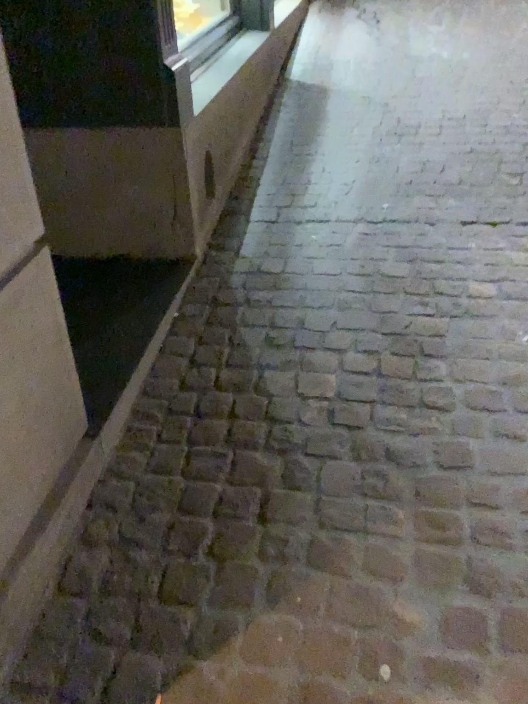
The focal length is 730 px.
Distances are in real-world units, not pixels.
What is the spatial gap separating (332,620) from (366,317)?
1095 millimetres

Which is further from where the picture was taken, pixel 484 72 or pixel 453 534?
pixel 484 72

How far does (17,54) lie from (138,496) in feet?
4.98

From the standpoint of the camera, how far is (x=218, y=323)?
2295 mm

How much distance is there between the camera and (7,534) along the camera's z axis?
136 cm

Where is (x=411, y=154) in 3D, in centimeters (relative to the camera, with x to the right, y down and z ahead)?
(66, -89, 334)

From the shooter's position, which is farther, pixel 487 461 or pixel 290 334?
pixel 290 334

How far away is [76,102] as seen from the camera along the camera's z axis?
2379mm

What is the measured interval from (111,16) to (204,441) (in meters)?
1.34

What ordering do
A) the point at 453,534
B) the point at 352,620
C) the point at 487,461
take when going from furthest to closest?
the point at 487,461 → the point at 453,534 → the point at 352,620

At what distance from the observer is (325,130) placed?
367cm

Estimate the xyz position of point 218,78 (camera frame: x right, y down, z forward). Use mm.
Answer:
(-205, -1219, 3302)

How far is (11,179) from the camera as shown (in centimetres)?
133

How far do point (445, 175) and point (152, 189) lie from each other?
4.37ft

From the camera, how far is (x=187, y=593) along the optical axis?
1450 millimetres

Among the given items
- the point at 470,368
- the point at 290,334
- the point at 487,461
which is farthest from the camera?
the point at 290,334

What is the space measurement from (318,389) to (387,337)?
1.06 ft

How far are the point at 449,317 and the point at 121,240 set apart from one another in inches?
45.2

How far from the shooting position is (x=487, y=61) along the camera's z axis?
449 cm

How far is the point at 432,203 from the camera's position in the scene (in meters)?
2.92

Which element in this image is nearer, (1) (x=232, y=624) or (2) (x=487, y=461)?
(1) (x=232, y=624)

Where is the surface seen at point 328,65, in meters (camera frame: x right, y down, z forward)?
(0.40, -1.77, 4.58)

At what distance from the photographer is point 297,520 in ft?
5.23
